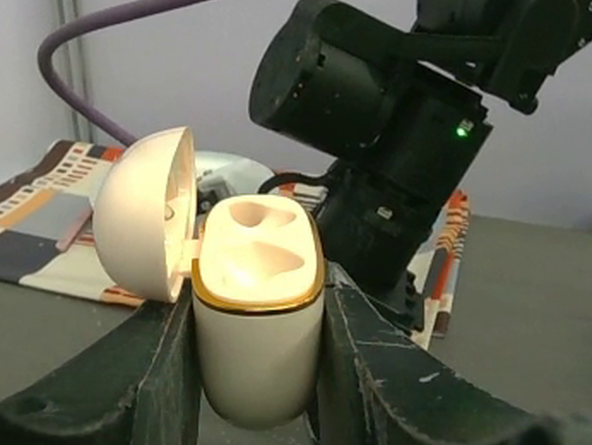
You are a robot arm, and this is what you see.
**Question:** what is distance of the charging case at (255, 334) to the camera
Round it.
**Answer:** Looking through the camera, the charging case at (255, 334) is about 11 cm away.

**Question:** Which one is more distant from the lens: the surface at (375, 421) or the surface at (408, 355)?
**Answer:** When the surface at (375, 421) and the surface at (408, 355) are compared by camera distance, the farther is the surface at (408, 355).

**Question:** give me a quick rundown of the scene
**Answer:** Dark gripper fingers are holding a small cream-coloured case with a gold rim, in front of a black robot arm with a green light on it. Behind that, a patterned cloth lies on a grey surface, with a purple cable or tube curving above it. The wall at the back is plain and pale.

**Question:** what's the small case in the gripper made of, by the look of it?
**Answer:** Glossy plastic

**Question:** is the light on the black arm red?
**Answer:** No, it's green

